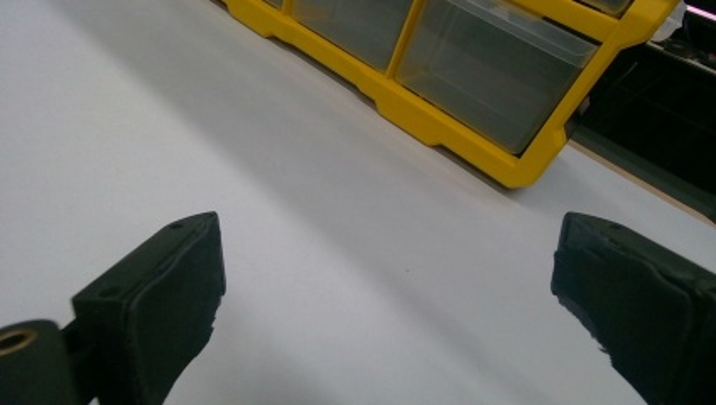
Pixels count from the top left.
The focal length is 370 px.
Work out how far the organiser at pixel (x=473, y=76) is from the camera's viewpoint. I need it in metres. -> 0.252 metres
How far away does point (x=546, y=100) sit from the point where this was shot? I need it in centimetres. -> 23.0 centimetres
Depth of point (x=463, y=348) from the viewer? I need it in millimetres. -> 155 millimetres
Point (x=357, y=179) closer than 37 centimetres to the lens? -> Yes
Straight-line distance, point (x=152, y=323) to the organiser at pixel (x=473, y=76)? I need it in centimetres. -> 24.7 centimetres
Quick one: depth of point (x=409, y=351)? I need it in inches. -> 5.7 inches
